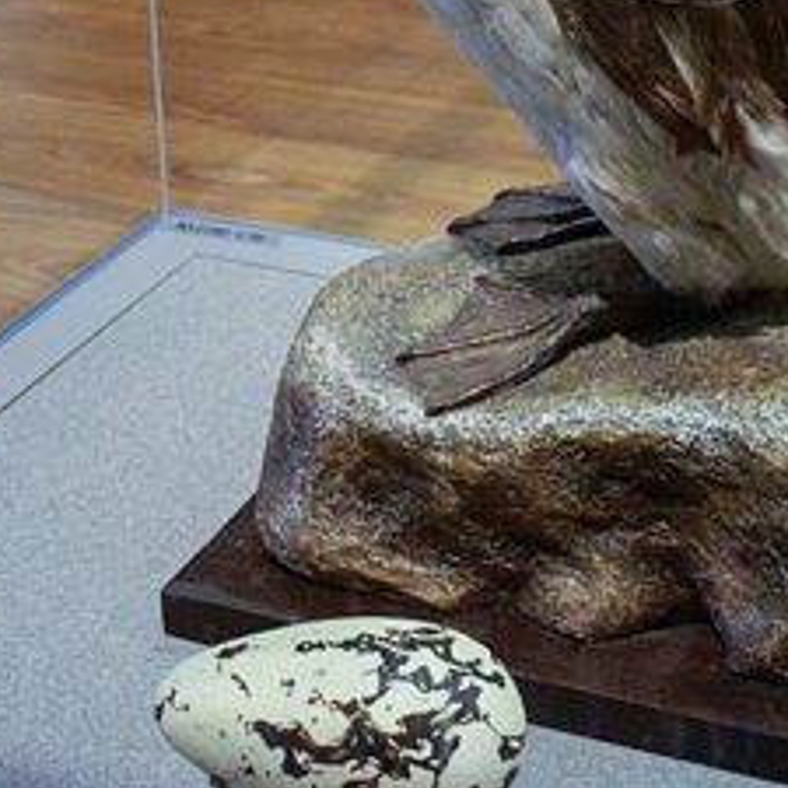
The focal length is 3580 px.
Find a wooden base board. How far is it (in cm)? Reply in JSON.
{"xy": [688, 670], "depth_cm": 153.7}
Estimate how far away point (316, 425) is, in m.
1.580
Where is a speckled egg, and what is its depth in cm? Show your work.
Pixel: (351, 726)
Edge pixels: (159, 702), (523, 744)
Span in pixels = √((523 − 159)² + (744 − 702)²) = 366 px
Physical span ≈ 13.1 cm
Depth = focal length × physical span / span in pixels = 3580 × 13.1 / 366 = 128.1 cm
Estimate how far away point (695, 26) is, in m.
1.471
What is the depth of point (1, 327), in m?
2.001
